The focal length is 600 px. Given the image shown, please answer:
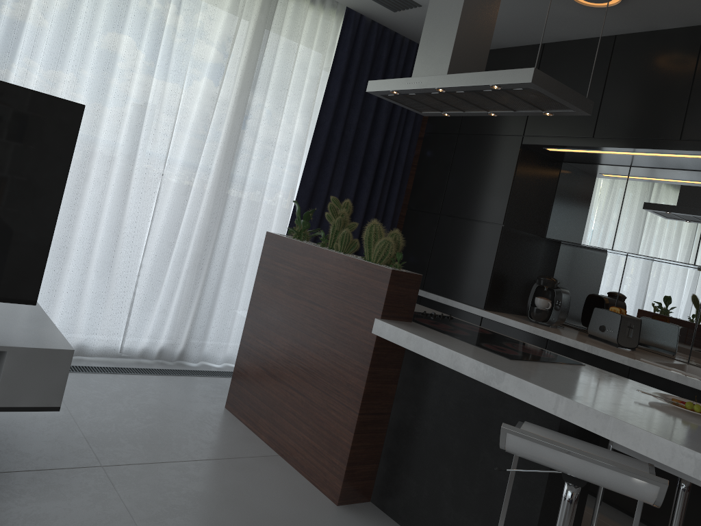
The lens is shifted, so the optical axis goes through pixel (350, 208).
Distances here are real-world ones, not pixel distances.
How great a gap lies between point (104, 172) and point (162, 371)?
122 centimetres

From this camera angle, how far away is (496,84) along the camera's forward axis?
8.20 feet

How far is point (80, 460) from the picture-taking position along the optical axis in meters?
2.28

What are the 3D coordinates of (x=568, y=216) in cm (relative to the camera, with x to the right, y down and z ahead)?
(148, 5, 411)

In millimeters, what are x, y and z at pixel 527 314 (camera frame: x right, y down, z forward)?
(1138, 675, 3890)

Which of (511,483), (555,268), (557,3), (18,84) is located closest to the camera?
(511,483)

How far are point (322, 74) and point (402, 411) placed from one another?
8.23ft

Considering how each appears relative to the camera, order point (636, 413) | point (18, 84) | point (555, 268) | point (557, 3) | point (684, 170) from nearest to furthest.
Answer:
point (636, 413) < point (18, 84) < point (557, 3) < point (684, 170) < point (555, 268)

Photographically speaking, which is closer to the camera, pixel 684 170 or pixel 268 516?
pixel 268 516

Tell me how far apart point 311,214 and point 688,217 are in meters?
2.20

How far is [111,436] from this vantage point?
2551 mm

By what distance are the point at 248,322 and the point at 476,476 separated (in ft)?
4.88

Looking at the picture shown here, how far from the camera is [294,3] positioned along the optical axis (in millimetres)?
4033

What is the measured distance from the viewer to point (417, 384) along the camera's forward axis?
8.00 ft

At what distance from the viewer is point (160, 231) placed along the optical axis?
12.0 feet

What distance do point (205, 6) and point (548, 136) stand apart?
2.26 meters

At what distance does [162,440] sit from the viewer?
2.63 m

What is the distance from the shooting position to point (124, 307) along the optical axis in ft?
11.7

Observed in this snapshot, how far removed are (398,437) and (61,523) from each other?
4.07 feet

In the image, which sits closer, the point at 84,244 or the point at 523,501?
the point at 523,501

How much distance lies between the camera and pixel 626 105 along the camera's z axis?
3.43m

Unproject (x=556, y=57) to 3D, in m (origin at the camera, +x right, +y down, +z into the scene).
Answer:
(1.32, -0.96, 3.86)

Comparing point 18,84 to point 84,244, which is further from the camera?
point 84,244
